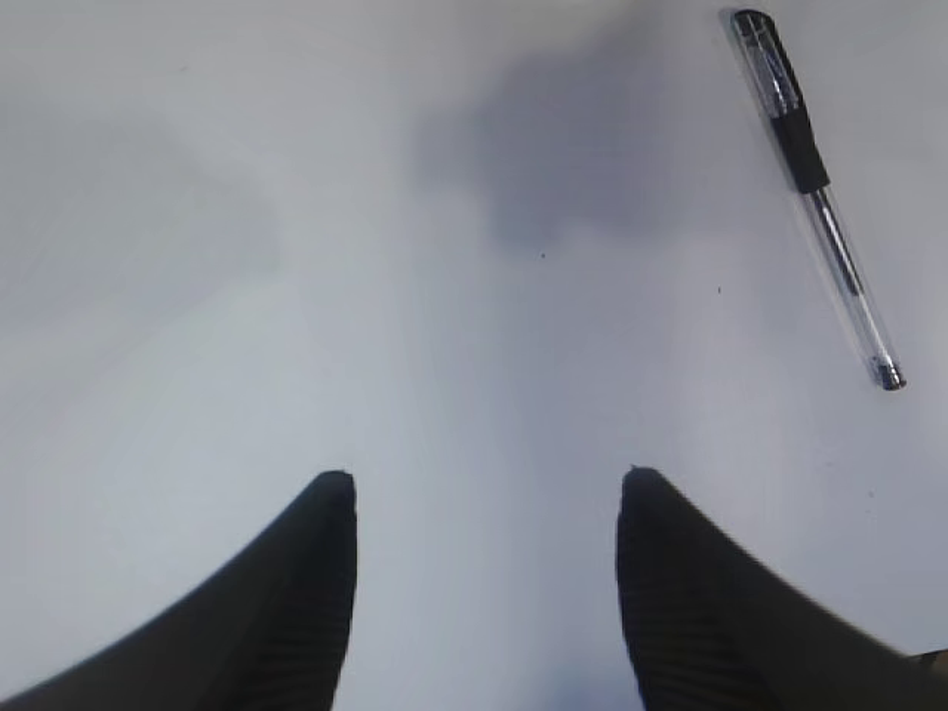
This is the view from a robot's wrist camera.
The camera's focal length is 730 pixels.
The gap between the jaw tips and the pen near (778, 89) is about 21 cm.
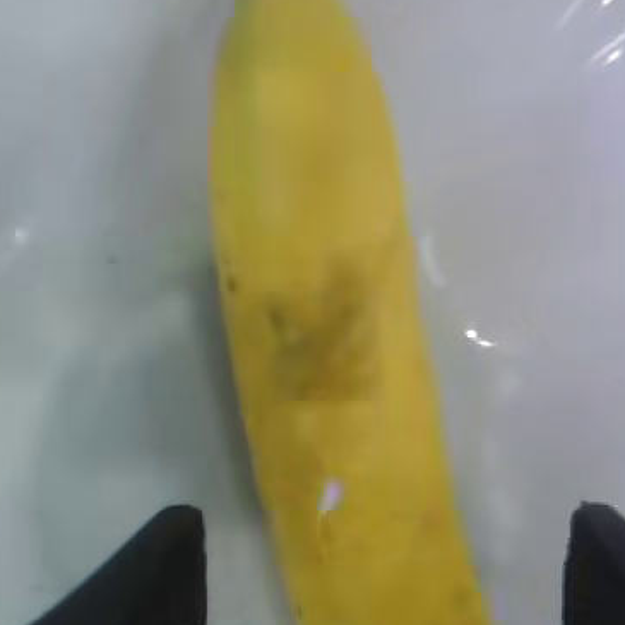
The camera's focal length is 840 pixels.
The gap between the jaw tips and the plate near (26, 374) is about 8 cm.
